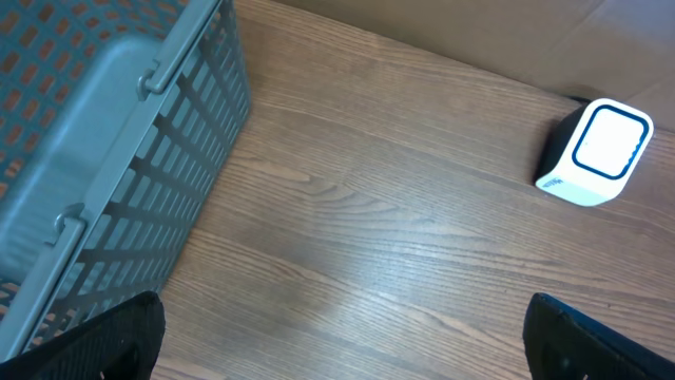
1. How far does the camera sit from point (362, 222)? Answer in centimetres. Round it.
Somewhere near 48 centimetres.
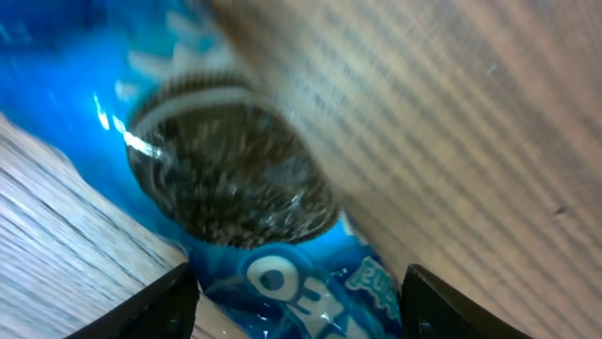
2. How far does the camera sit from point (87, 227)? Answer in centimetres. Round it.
Somewhere near 10 centimetres.
